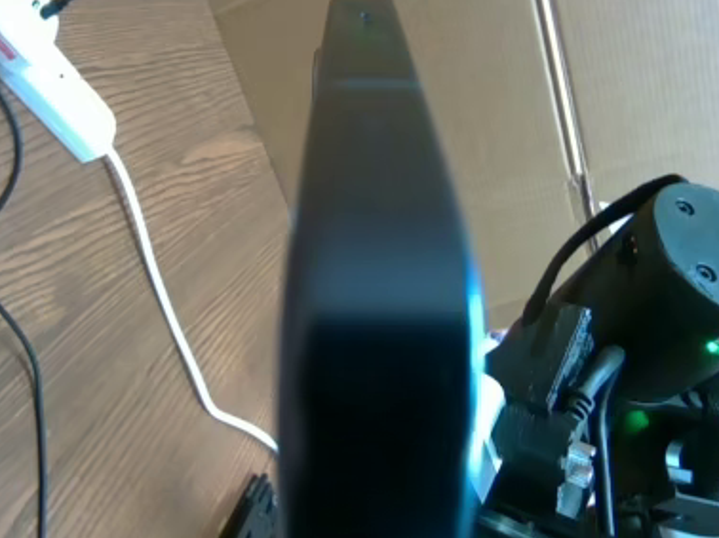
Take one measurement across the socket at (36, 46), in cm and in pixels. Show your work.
Physical span ≈ 6.6 cm
Opposite edges: (3, 80), (58, 25)
Span in the image = √((58 - 3)² + (80 - 25)²) = 78 px
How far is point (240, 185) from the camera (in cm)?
87.4
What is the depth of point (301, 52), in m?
0.893
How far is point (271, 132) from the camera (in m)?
0.962
